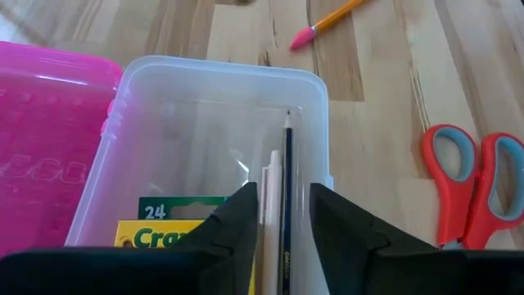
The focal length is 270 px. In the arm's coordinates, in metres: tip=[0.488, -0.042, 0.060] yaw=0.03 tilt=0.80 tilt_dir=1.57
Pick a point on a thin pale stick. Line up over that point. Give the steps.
Thin pale stick: pixel (272, 197)
Spot straight below the gripper: (277, 222)
Offset right in the image ≈ -0.003 m
Offset up in the image ≈ 0.017 m
Image right, in the arm's axes = (cos(yaw), sin(yaw)) = (cos(0.03), sin(0.03)) = (1.000, 0.030)
Image up, in the arm's axes = (-sin(yaw), cos(yaw)) = (-0.030, 1.000)
Move = offset right · image right + offset up · image up = -0.003 · (1.000, 0.030) + 0.017 · (-0.030, 1.000) = (-0.004, 0.017) m
Goal = tip + move = (0.488, -0.042) + (-0.004, 0.017) = (0.484, -0.025) m
Distance to move = √((-0.004)² + 0.017²) = 0.017 m
Lined up before moving (within 0.02 m)? 0.017 < 0.02, so yes
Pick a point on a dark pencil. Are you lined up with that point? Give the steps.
Dark pencil: pixel (287, 188)
Spot straight below the gripper: (277, 222)
Offset right in the image ≈ 0.007 m
Offset up in the image ≈ 0.023 m
Image right, in the arm's axes = (cos(yaw), sin(yaw)) = (cos(0.03), sin(0.03)) = (1.000, 0.030)
Image up, in the arm's axes = (-sin(yaw), cos(yaw)) = (-0.030, 1.000)
Move = offset right · image right + offset up · image up = 0.007 · (1.000, 0.030) + 0.023 · (-0.030, 1.000) = (0.006, 0.023) m
Goal = tip + move = (0.488, -0.042) + (0.006, 0.023) = (0.494, -0.019) m
Distance to move = √(0.006² + 0.023²) = 0.024 m
Lined up (within 0.02 m)? 0.024 ≥ 0.02, so no
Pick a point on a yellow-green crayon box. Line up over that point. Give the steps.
Yellow-green crayon box: pixel (164, 233)
Spot straight below the gripper: (277, 222)
Offset right in the image ≈ -0.059 m
Offset up in the image ≈ -0.011 m
Image right, in the arm's axes = (cos(yaw), sin(yaw)) = (cos(0.03), sin(0.03)) = (1.000, 0.030)
Image up, in the arm's axes = (-sin(yaw), cos(yaw)) = (-0.030, 1.000)
Move = offset right · image right + offset up · image up = -0.059 · (1.000, 0.030) + (-0.011) · (-0.030, 1.000) = (-0.059, -0.013) m
Goal = tip + move = (0.488, -0.042) + (-0.059, -0.013) = (0.429, -0.055) m
Distance to move = √((-0.059)² + (-0.013)²) = 0.060 m
Lined up before moving (within 0.02 m)? 0.060 ≥ 0.02, so no
